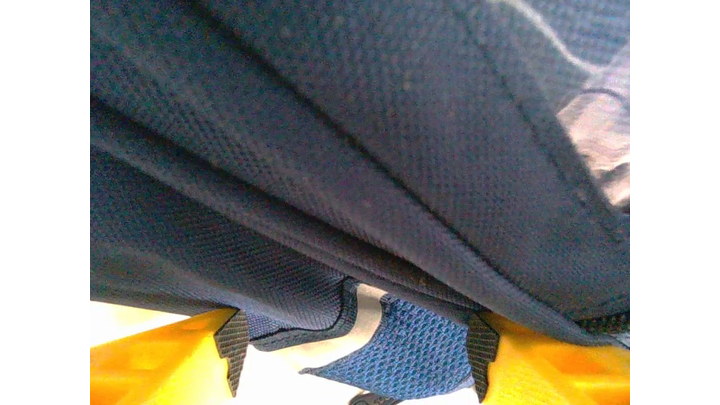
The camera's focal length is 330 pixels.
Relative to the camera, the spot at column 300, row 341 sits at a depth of 4.5 inches.
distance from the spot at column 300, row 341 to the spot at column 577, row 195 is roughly 3.7 inches
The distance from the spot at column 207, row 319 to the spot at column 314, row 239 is 1.5 inches.
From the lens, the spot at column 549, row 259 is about 2.7 inches away.
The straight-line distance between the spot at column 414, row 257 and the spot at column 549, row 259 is 1.1 inches.
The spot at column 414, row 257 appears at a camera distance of 2.6 inches.
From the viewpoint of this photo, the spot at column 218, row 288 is 3.1 inches away.
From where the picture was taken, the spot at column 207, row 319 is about 3.2 inches away.
